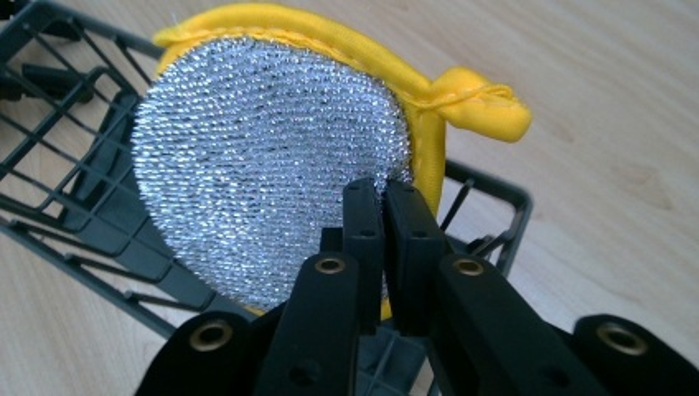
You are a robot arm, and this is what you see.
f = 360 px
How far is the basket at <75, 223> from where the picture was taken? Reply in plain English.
It's about 214 mm away.
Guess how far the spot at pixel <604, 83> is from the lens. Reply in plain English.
Close to 252 mm.
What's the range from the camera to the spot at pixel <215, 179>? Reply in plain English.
I'd say 105 mm.
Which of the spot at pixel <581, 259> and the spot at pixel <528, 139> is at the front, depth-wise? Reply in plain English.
The spot at pixel <581, 259>.
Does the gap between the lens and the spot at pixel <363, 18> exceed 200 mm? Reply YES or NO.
YES
